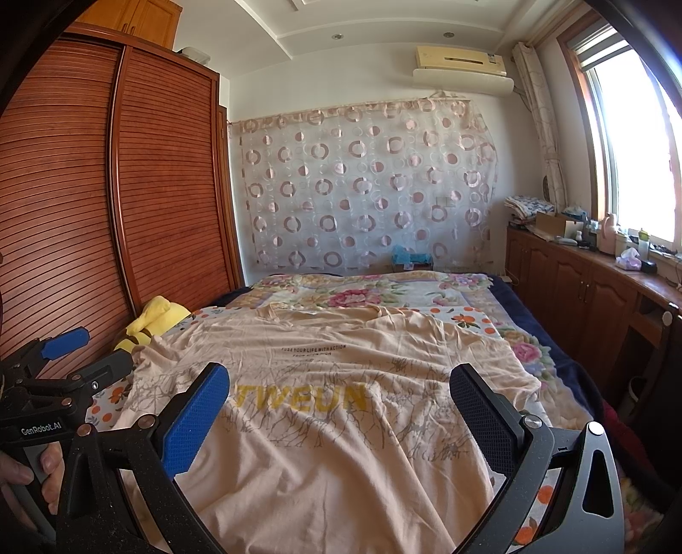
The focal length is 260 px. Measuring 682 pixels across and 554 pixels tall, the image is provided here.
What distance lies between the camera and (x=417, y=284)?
1343 millimetres

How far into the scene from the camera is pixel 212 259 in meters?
1.261

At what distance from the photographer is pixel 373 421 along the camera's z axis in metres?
0.259

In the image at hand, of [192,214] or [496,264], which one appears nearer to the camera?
[192,214]

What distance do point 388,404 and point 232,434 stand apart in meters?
0.182

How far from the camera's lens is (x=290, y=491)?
17.9 centimetres

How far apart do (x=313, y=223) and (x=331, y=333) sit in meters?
1.821

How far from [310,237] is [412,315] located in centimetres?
184.0

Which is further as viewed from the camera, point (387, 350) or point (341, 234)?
point (341, 234)

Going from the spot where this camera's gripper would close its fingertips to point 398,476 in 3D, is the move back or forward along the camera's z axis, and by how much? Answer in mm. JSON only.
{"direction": "forward", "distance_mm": 60}

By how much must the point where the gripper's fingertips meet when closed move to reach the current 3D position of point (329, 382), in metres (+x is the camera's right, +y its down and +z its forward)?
(-0.016, 0.084, 0.203)

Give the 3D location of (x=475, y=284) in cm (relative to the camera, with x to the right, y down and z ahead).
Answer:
(72.0, -3.4, 128.4)

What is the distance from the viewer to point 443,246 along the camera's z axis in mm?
2005

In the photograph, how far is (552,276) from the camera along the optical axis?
48.57 inches

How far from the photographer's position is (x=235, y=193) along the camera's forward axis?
2.149 m

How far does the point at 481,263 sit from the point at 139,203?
7.576ft

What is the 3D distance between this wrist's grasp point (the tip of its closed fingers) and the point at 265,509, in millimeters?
164

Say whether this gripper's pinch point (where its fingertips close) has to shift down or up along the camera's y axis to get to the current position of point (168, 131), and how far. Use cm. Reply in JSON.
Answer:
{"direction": "up", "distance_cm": 75.5}

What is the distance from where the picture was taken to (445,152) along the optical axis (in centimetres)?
174.7

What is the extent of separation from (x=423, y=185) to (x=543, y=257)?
106.5 centimetres

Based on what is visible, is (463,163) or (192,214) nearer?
(192,214)

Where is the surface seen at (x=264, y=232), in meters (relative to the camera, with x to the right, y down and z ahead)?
(-0.681, -0.520, 2.246)

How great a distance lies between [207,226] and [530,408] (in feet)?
4.659

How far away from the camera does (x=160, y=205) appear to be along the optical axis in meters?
0.872

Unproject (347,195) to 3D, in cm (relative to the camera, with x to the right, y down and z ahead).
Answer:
(5.5, -76.7, 202.3)

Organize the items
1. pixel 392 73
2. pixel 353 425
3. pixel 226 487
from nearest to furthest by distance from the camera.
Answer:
pixel 226 487 < pixel 353 425 < pixel 392 73

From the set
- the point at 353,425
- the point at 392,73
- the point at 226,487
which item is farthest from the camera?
the point at 392,73
